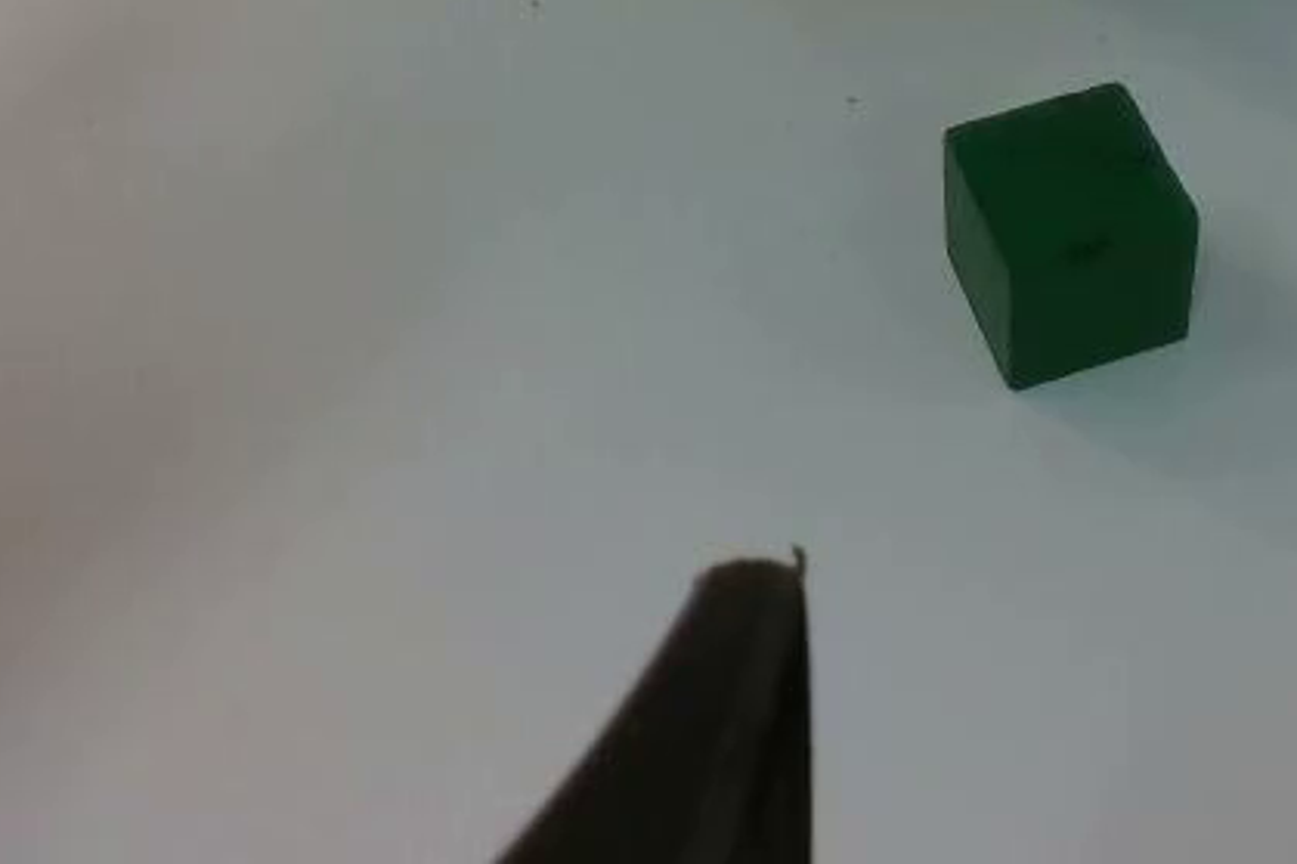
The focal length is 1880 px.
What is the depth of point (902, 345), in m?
0.482
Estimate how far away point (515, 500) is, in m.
0.457
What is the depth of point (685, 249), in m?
0.506
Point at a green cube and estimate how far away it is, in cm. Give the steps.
Position in the image: (1069, 236)
Opposite edges: (1034, 105), (1110, 360)
Apparent size = sqrt((1110 - 1034)^2 + (360 - 105)^2) = 266 px
Actual size ≈ 6.7 cm
Depth = focal length * actual size / apparent size = 1880 * 6.7 / 266 = 47.4 cm
